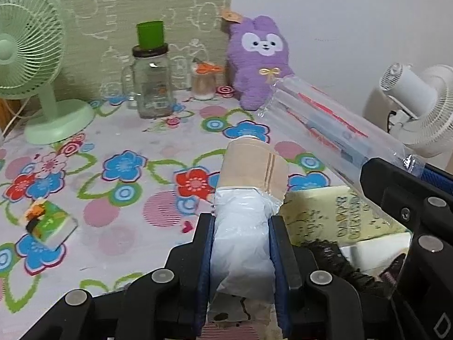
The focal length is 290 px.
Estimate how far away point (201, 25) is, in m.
0.613
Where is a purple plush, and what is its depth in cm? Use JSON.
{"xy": [257, 49], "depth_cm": 57.1}
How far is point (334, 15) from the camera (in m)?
0.661
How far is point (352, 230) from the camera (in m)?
0.269
